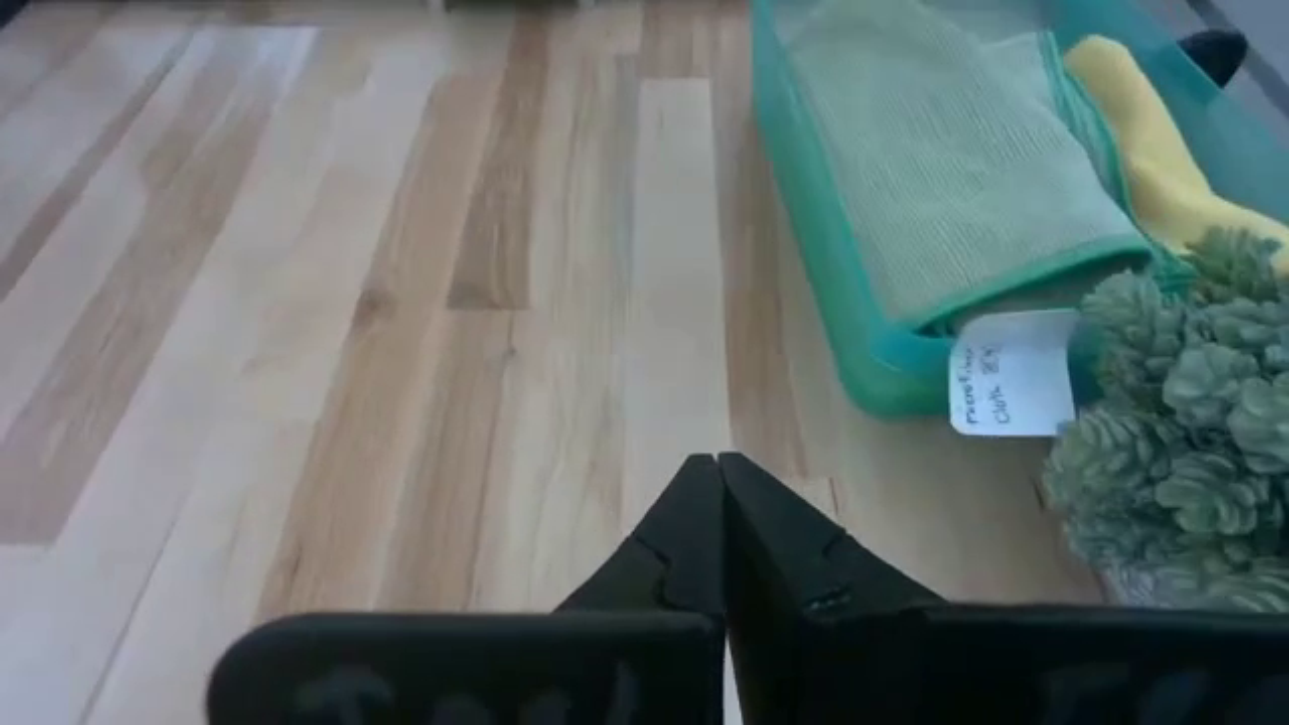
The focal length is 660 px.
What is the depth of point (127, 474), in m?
0.264
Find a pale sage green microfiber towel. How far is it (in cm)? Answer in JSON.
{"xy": [987, 214], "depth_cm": 23.6}
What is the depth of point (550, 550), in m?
0.244
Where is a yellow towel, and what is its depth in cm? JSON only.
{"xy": [1179, 210], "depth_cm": 26.1}
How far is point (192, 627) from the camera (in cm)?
23.1
